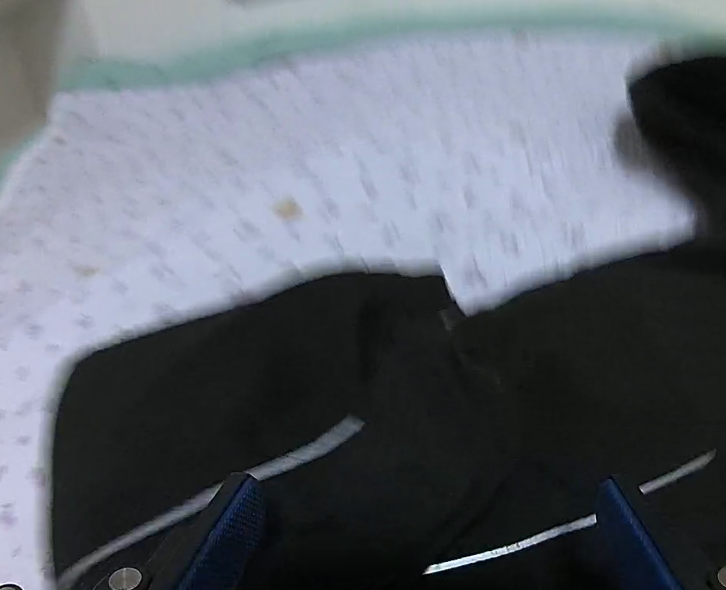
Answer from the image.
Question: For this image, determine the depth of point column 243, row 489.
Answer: Depth: 10.2 centimetres.

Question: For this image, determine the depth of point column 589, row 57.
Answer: Depth: 56.0 centimetres.

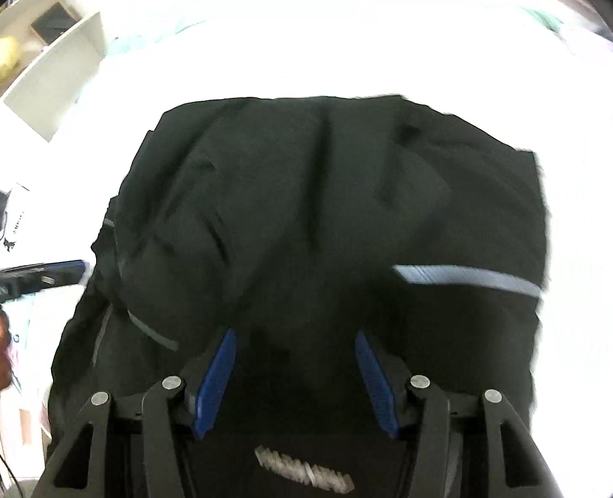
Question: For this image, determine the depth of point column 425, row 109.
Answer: Depth: 20.1 centimetres.

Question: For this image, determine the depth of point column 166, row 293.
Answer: Depth: 15.9 centimetres.

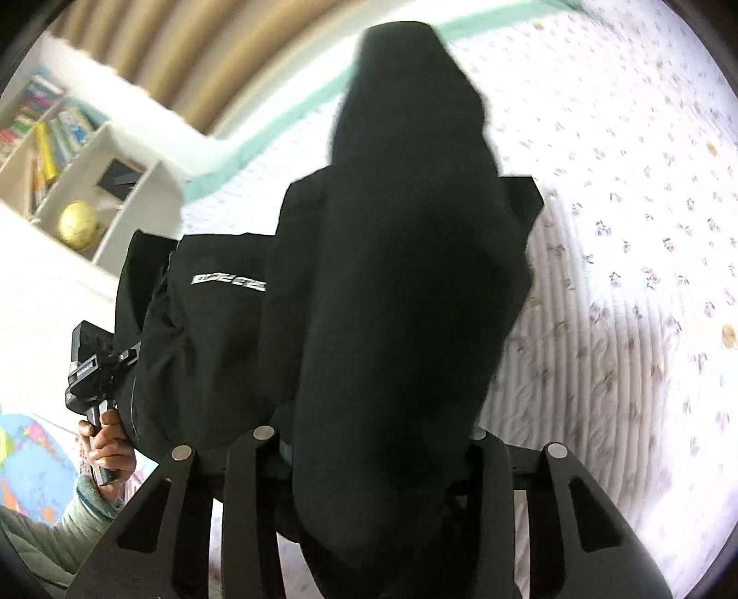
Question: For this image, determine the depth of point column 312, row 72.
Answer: Depth: 61.3 centimetres.

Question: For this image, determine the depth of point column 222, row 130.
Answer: Depth: 80.7 centimetres.

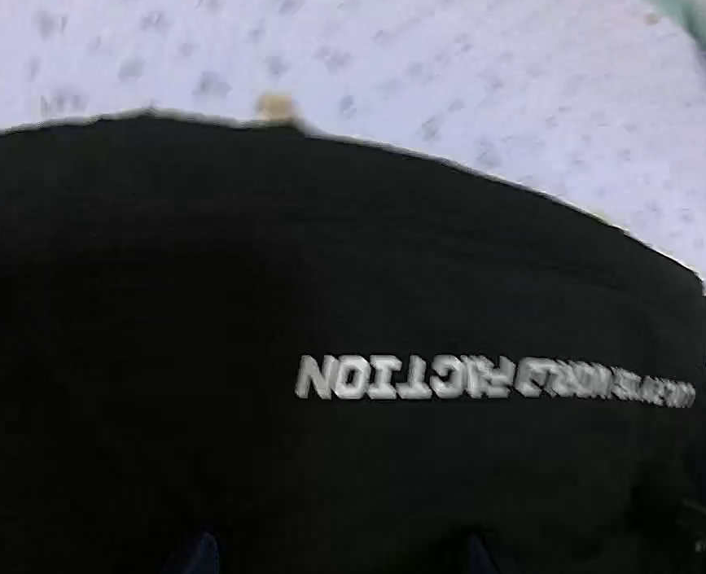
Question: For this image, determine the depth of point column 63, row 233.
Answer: Depth: 12.2 centimetres.

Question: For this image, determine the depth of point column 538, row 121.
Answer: Depth: 31.9 centimetres.

